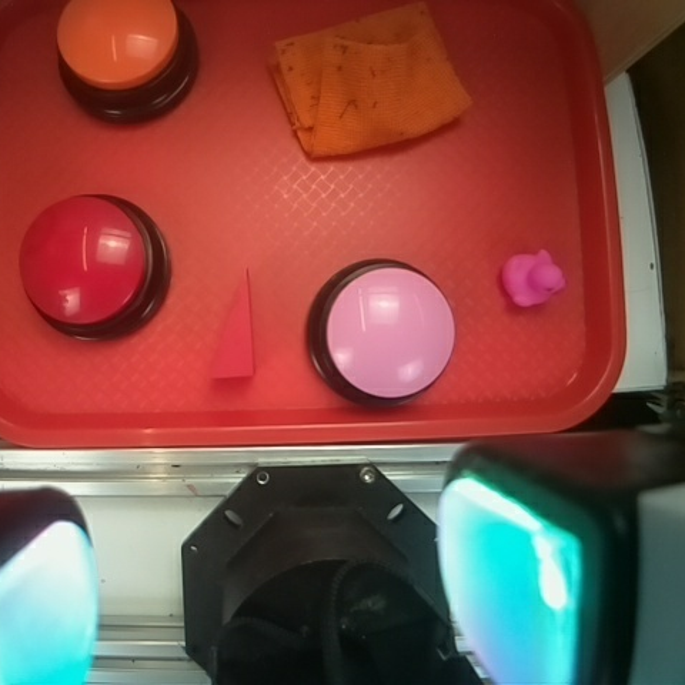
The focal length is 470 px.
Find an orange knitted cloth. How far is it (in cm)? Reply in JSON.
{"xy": [366, 79], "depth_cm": 27.3}
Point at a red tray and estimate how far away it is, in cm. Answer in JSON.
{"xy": [557, 386], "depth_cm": 28.0}
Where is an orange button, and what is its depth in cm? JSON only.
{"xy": [123, 47], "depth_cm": 25.6}
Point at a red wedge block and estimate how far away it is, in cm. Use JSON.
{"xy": [236, 338], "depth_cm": 26.7}
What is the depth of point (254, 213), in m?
0.282
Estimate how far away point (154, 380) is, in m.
0.280
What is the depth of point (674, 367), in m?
0.284
